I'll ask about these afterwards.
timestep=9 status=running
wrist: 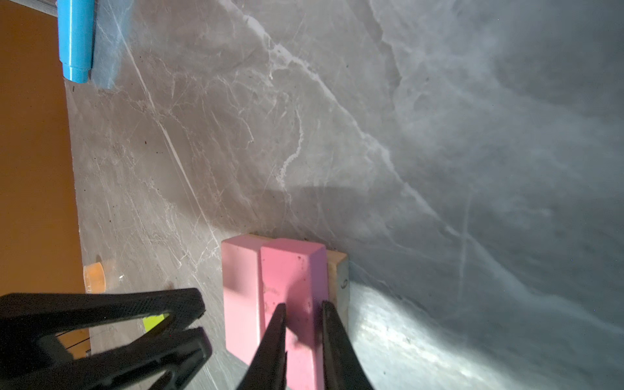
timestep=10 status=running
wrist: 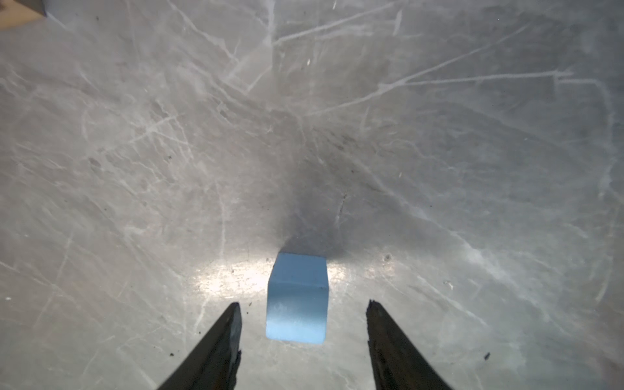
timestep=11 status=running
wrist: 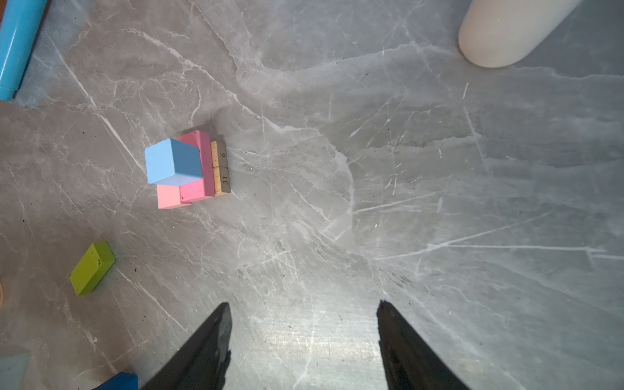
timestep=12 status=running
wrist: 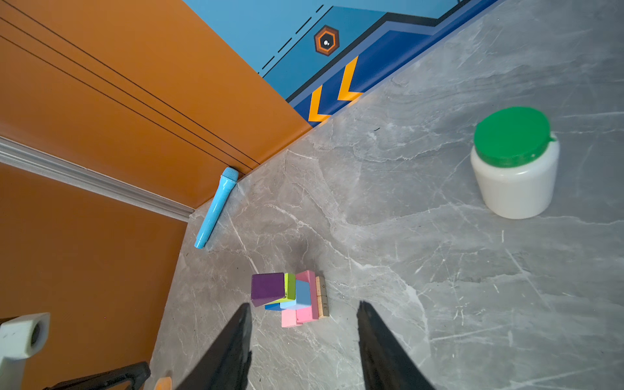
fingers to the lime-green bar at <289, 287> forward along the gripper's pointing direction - 13 cm.
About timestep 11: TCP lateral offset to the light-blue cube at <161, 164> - Left 11 cm.
